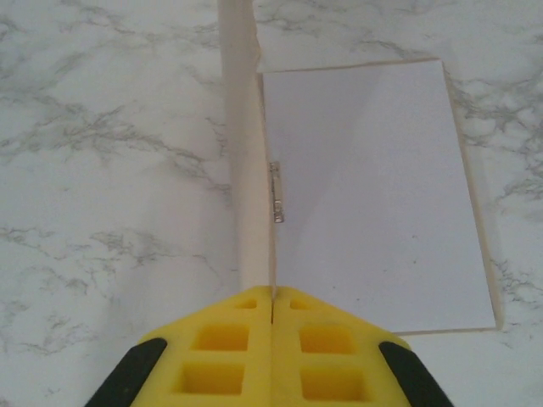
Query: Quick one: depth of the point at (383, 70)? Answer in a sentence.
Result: The distance between the lens and the point at (383, 70) is 15.5 in.
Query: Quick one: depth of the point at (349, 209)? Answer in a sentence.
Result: The distance between the lens and the point at (349, 209) is 13.8 in.
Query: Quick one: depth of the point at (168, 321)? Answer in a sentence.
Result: The distance between the lens and the point at (168, 321) is 13.1 in.
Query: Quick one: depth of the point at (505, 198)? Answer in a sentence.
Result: The distance between the lens and the point at (505, 198) is 13.6 in.
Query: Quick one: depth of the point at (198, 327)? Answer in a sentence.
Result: The distance between the lens and the point at (198, 327) is 2.7 in.
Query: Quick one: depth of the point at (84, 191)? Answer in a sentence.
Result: The distance between the lens and the point at (84, 191) is 14.8 in.
